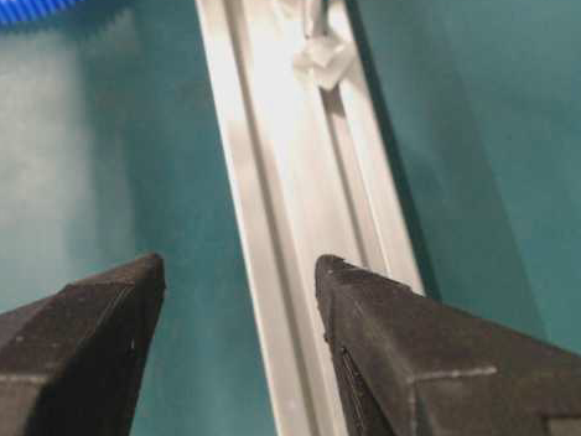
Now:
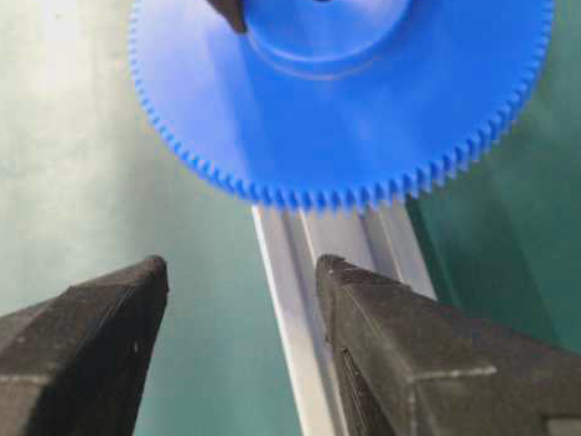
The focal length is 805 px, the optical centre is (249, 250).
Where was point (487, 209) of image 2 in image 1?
[463, 141]
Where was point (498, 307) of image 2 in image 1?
[468, 243]
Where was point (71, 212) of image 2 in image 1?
[28, 123]
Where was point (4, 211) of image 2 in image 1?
out of view
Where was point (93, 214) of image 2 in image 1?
[52, 127]
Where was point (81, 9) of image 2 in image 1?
out of view
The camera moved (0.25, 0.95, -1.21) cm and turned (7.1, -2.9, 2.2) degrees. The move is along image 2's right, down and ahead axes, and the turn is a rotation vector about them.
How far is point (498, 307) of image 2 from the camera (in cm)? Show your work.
Match in image 1: (468, 243)
Lens distortion: small
Corrected for the turn = (468, 243) rotated by (-7.1, 2.9, -2.2) degrees = (515, 334)
Shift in y = 334 - 307 = 27 px
Pixels from centre = 334 - 250 = 84 px
Depth = (focal length * move down - pixels from centre * move ahead) / shift = (805 * 0.95 - 84 * (-1.21)) / 27 = (764.75 - (-101.64)) / 27 = 866.39 / 27 = 32.1 cm
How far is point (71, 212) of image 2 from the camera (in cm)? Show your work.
Match in image 1: (28, 123)
Lens distortion: small
Corrected for the turn = (28, 123) rotated by (-7.1, 2.9, -2.2) degrees = (71, 232)
Shift in y = 232 - 212 = 20 px
Pixels from centre = 232 - 250 = -18 px
Depth = (focal length * move down - pixels from centre * move ahead) / shift = (805 * 0.95 - (-18) * (-1.21)) / 20 = (764.75 - 21.78) / 20 = 742.97 / 20 = 37.1 cm
